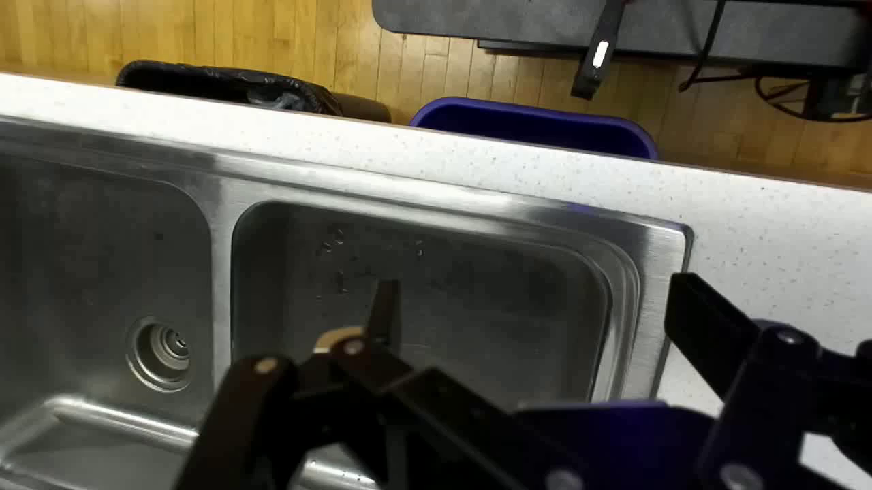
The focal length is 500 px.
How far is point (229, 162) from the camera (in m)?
0.459
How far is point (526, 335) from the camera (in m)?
0.574
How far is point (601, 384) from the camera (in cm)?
43.5
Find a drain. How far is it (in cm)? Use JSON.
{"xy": [159, 356], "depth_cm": 71.5}
